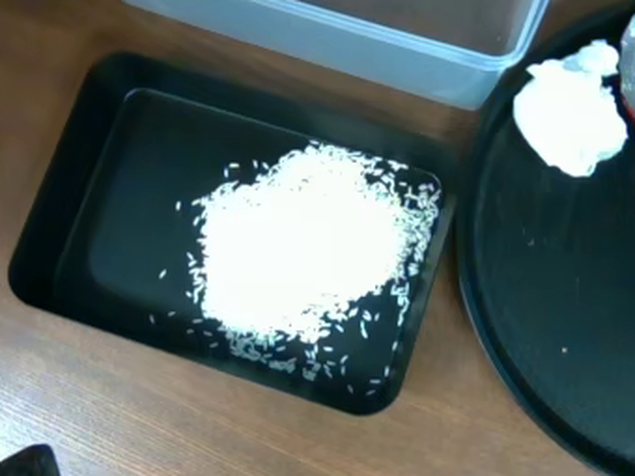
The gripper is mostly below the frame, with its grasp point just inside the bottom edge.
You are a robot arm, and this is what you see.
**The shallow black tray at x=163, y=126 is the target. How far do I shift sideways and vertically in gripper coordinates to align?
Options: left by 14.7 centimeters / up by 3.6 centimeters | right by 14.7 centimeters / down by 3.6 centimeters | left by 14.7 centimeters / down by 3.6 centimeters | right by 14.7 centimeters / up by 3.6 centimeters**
left by 14.7 centimeters / down by 3.6 centimeters

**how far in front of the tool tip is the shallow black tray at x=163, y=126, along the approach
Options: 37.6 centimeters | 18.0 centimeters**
37.6 centimeters

